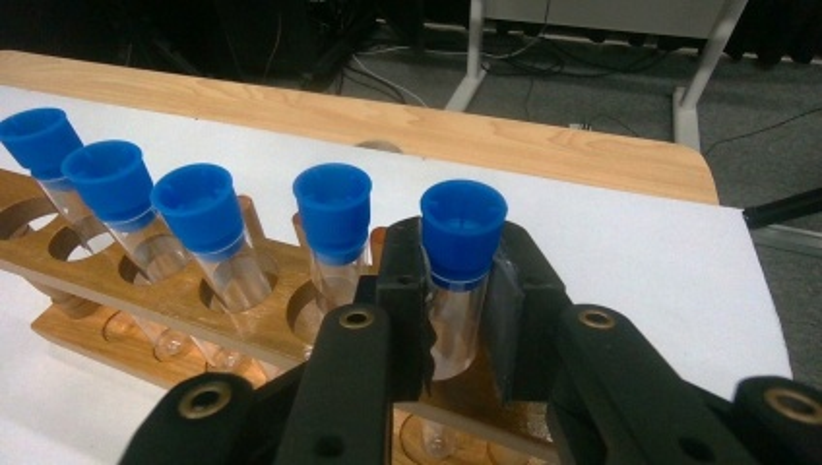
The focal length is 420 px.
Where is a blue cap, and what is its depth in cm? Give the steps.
Pixel: (332, 186)
Endpoints: (332, 163), (332, 264)
Span in pixels = 264 - 163 = 101 px
True span ~ 2.0 cm
Distance = focal length * true span / span in pixels = 420 * 2.0 / 101 = 8.3 cm
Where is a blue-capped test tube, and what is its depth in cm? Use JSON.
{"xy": [103, 167], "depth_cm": 10.2}
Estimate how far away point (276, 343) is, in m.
0.093
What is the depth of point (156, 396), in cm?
18.8
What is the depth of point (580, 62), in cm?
174.8
